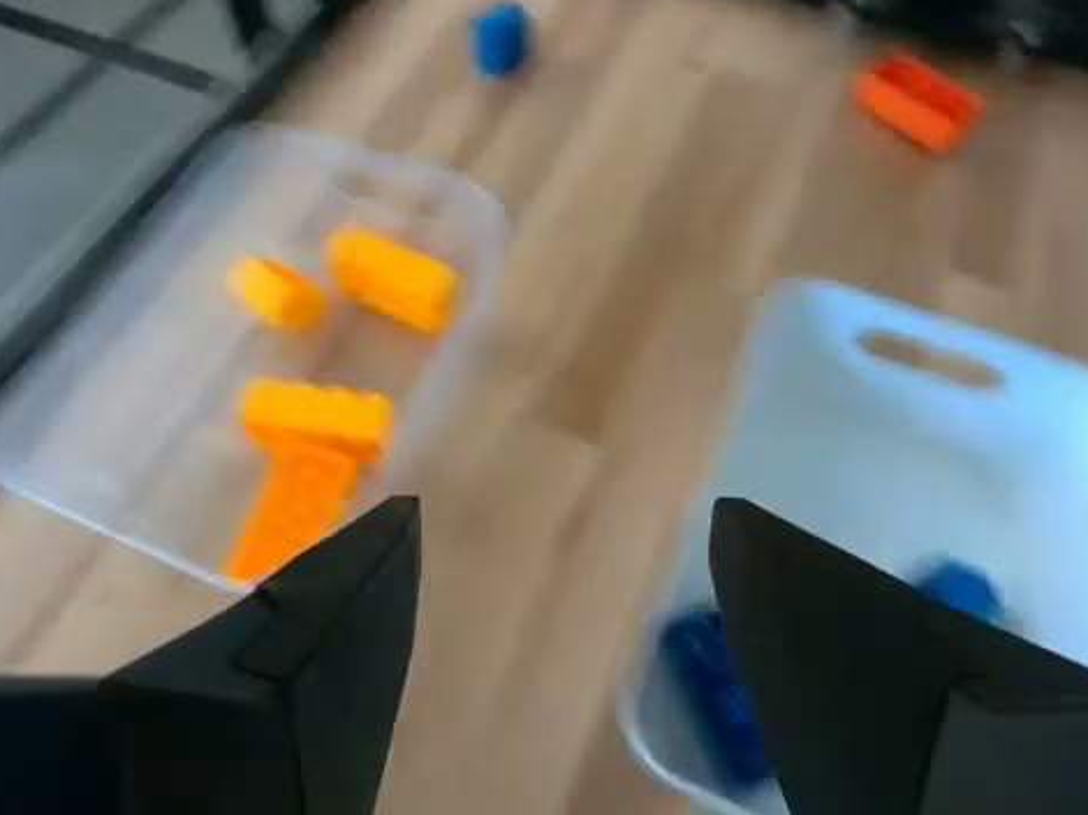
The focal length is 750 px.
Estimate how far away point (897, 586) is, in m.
0.079
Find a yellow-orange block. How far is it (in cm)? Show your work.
Pixel: (269, 285)
Edge pixels: (237, 265), (318, 323)
Apparent span = √((318 − 237)² + (323 − 265)²) = 100 px
True span ≈ 4.7 cm
Distance = focal length × true span / apparent span = 750 × 4.7 / 100 = 35.2 cm
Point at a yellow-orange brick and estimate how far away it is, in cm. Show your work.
Pixel: (336, 417)
Edge pixels: (241, 407), (390, 432)
Apparent span = √((390 − 241)² + (432 − 407)²) = 151 px
True span ≈ 6.7 cm
Distance = focal length × true span / apparent span = 750 × 6.7 / 151 = 33.3 cm
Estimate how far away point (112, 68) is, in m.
1.843
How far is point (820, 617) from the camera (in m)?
0.079
